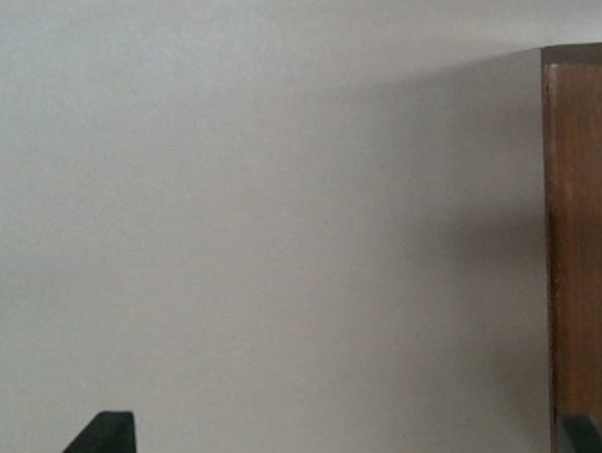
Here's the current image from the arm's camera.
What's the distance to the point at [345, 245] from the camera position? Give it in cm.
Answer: Around 55 centimeters.
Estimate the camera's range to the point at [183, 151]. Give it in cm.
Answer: Looks like 55 centimeters.
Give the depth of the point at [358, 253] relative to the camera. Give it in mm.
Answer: 554 millimeters or so.
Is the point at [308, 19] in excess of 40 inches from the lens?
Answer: no
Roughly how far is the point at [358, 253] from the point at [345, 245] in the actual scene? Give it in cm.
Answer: approx 1 centimeter
